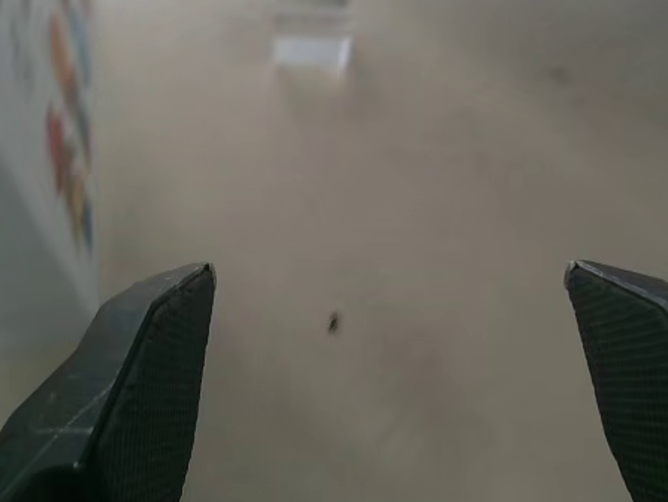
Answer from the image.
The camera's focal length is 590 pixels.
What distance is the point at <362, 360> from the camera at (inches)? 6.4 in
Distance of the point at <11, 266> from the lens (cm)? 12.6 cm
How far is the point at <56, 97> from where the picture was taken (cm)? 15.0 cm
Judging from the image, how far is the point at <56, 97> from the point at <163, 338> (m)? 0.104 m
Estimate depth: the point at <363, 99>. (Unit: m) 0.229 m
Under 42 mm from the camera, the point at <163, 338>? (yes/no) no
